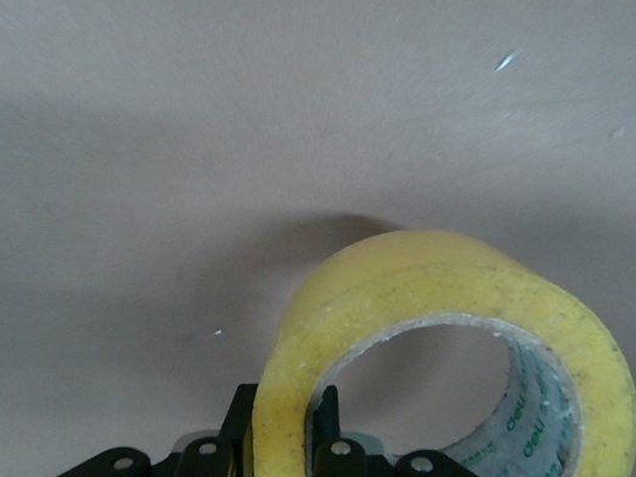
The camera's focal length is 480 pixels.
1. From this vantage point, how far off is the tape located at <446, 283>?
approx. 0.125 metres
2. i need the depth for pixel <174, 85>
approx. 0.191 metres
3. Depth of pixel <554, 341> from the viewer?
approx. 0.127 metres
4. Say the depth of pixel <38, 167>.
approx. 0.192 metres
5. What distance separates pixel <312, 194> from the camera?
approx. 0.208 metres
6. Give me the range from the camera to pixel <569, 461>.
approx. 0.135 metres
